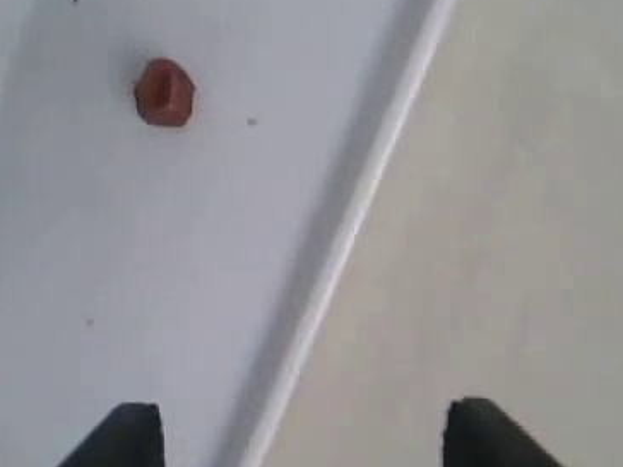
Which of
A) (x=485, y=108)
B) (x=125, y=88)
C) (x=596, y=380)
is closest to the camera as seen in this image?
(x=596, y=380)

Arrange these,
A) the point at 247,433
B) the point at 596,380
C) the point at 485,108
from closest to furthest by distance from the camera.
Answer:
the point at 596,380 < the point at 485,108 < the point at 247,433

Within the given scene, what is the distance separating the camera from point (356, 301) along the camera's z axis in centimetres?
27.8

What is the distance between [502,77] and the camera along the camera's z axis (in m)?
0.26

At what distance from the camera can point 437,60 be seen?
0.27 meters

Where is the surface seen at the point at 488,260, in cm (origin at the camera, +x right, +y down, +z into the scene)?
(5.4, 0.8, 25.9)

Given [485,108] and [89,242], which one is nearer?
[485,108]

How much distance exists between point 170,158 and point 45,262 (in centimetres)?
7.2

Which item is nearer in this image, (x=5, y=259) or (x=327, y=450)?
(x=327, y=450)

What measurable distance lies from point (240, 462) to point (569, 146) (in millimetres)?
150

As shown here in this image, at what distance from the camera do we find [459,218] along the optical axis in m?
0.27

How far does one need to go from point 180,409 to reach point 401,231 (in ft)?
0.35

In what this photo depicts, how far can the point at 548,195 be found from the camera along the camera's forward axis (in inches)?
9.94

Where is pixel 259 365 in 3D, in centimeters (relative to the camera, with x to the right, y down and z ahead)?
(-1.8, 4.6, 29.3)

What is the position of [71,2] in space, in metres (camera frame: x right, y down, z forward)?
(-0.098, -0.094, 0.343)

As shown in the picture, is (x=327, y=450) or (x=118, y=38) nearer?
(x=327, y=450)

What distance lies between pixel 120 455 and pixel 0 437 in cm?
27.4

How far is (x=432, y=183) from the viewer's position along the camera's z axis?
26.9 cm

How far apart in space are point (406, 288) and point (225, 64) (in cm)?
10.7

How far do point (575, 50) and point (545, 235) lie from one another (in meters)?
0.06

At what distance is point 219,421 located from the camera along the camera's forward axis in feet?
0.98

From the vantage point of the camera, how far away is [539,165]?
0.835 ft

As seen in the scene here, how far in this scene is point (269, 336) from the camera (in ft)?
0.96
